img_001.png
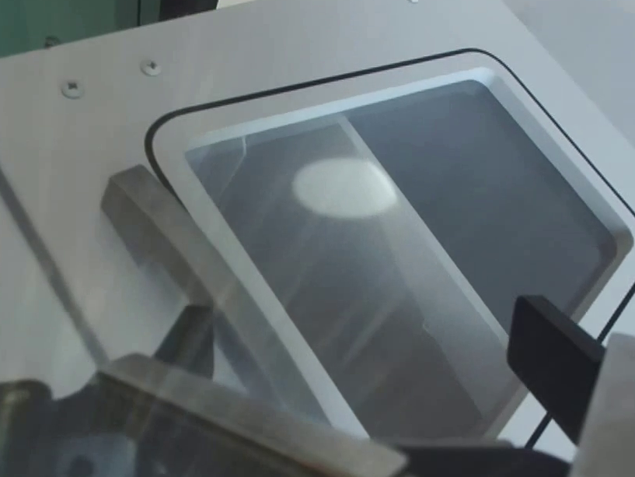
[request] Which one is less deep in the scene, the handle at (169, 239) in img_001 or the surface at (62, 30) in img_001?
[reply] The handle at (169, 239) in img_001.
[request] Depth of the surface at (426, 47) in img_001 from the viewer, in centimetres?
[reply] 29.3cm.
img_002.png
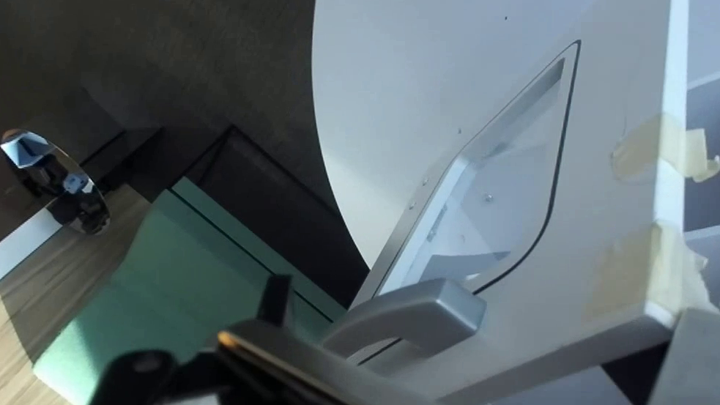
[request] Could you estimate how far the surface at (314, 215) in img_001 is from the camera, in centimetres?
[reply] 22.6cm.
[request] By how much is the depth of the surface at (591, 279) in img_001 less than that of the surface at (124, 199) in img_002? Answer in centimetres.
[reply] 194.2cm.
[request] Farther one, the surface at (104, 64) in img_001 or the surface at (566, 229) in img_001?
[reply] The surface at (566, 229) in img_001.
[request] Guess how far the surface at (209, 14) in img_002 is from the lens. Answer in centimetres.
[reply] 153.1cm.
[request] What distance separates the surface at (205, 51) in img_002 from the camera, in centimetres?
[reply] 162.3cm.
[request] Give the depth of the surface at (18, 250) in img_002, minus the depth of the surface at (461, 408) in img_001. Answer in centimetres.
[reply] 175.8cm.
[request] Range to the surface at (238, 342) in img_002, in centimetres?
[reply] 10.2cm.
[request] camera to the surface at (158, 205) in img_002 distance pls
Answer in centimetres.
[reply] 154.8cm.
